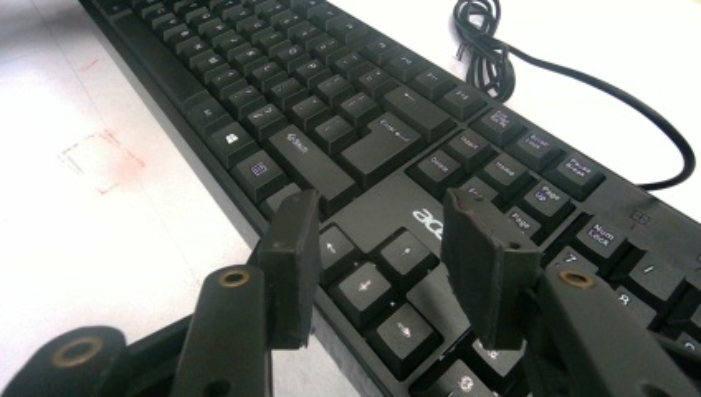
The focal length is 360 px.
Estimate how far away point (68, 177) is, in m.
0.176
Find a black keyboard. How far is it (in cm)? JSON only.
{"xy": [305, 105], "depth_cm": 17.2}
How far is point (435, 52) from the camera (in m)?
0.236
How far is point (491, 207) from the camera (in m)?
0.087
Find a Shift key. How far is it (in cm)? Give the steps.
Location: (314, 171)
Edges: (297, 181), (325, 155)
Size in pixels = √((325 - 297)² + (181 - 155)²) = 38 px
Physical size ≈ 1.7 cm
Depth = focal length × physical size / size in pixels = 360 × 1.7 / 38 = 16.1 cm
